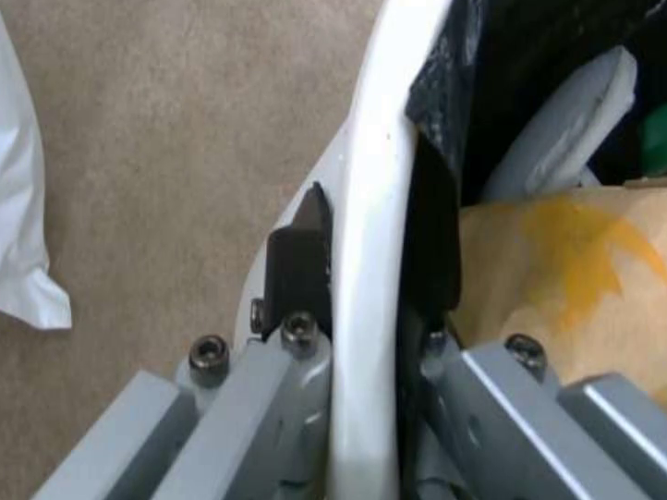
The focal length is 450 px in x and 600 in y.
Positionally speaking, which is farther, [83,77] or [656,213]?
[83,77]

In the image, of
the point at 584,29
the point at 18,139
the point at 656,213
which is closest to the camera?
the point at 656,213

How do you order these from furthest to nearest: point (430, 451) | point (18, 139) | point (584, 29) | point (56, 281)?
1. point (56, 281)
2. point (18, 139)
3. point (584, 29)
4. point (430, 451)

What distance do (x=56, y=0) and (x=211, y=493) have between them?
2.149 ft

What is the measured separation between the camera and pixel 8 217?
352 millimetres

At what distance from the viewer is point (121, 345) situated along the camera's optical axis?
427mm

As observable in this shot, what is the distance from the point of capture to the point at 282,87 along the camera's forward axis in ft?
2.066

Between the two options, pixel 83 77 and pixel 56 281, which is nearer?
pixel 56 281

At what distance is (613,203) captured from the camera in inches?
5.96

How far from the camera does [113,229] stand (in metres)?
0.462

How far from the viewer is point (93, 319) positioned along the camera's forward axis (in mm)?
425

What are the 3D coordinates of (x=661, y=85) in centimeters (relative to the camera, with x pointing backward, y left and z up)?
(-18.6, -12.8, 4.9)

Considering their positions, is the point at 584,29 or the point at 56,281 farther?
the point at 56,281

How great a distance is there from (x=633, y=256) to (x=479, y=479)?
0.287 feet

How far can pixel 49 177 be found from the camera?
455 mm

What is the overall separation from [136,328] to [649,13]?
0.428 m

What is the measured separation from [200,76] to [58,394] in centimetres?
33.7

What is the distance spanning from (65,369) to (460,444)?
0.414 metres

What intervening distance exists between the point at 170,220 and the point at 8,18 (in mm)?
291

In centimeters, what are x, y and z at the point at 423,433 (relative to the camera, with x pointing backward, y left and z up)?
(-10.3, -2.0, -3.0)

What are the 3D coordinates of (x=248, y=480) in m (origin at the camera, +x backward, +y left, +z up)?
(-0.073, 0.014, -0.028)

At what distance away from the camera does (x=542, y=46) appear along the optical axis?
0.172 meters

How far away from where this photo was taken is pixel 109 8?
0.573m
